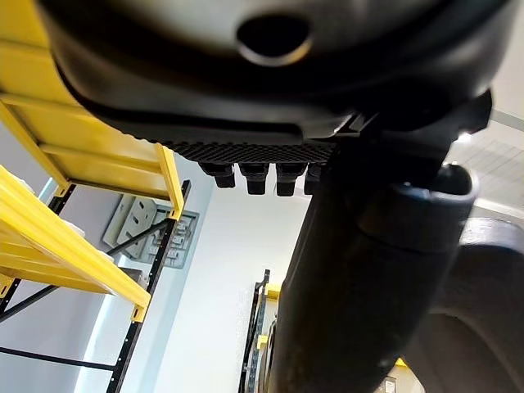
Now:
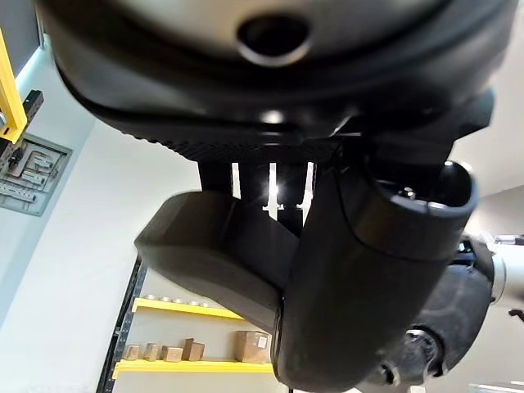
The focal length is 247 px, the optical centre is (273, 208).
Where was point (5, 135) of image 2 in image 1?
[172, 216]
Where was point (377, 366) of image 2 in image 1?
on the gripper
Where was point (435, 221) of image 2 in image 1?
on the gripper
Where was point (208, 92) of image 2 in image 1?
on the gripper
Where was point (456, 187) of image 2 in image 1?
on the gripper
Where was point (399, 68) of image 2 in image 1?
on the gripper
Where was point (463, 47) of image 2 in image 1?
on the gripper
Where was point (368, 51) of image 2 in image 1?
on the gripper
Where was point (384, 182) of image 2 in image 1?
on the gripper
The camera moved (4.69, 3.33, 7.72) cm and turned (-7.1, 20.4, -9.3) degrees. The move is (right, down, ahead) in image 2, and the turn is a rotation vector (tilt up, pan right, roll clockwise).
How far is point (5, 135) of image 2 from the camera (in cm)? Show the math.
In image 1: (172, 216)
Lens distortion: too large to triangulate
Depth ≈ 58.0 cm
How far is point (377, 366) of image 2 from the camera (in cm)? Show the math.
In image 1: it moves with the camera, so can't triangulate
Depth ≈ 8.4 cm
